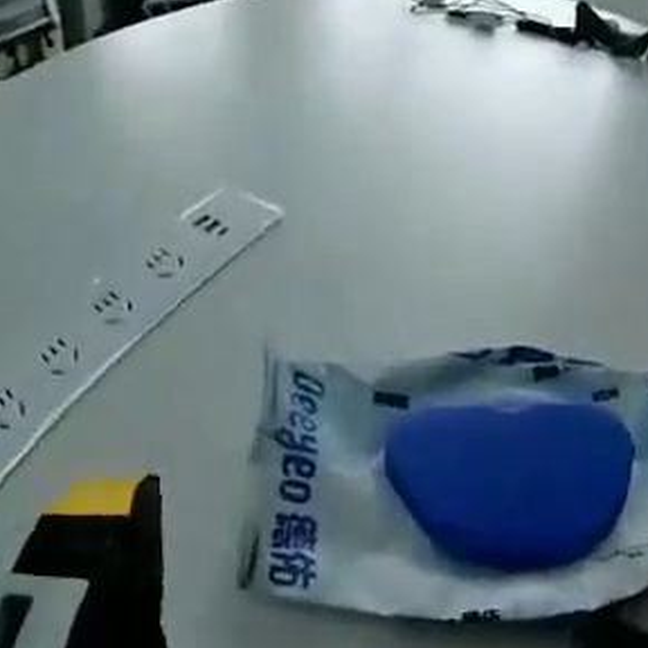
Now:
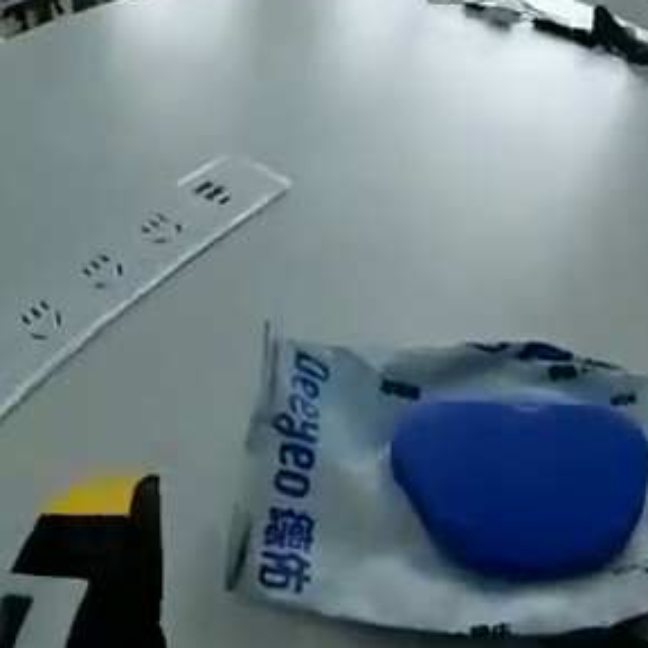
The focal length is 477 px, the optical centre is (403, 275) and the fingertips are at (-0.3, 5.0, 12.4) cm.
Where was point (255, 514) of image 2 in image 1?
[263, 521]
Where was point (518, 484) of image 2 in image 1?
[503, 481]
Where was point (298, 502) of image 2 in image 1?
[301, 507]
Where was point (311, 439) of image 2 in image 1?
[311, 451]
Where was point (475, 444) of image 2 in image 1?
[464, 446]
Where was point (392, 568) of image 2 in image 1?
[390, 563]
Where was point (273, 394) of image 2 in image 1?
[274, 411]
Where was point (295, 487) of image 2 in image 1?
[298, 493]
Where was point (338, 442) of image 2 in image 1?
[336, 451]
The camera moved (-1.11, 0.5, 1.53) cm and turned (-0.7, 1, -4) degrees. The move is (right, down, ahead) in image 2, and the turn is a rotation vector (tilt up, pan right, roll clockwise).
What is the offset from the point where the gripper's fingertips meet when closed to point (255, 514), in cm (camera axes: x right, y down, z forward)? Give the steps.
In image 1: (263, 521)
Lens distortion: too large to triangulate
Depth by eye: about 13.2 cm
Right of the camera: about -4.7 cm
Down from the camera: about 7.5 cm
Offset = (right, down, depth) - fingertips = (-4.7, 7.5, 13.2) - (-0.3, 5.0, 12.4) = (-4.4, 2.5, 0.8) cm
Between the fingers? no
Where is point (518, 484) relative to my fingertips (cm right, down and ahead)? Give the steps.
In image 1: (503, 481)
Lens distortion: too large to triangulate
Depth by eye: about 15.5 cm
Right of the camera: about 4.1 cm
Down from the camera: about 7.5 cm
Offset = (right, down, depth) - fingertips = (4.1, 7.5, 15.5) - (-0.3, 5.0, 12.4) = (4.4, 2.5, 3.1) cm
Between the fingers? no
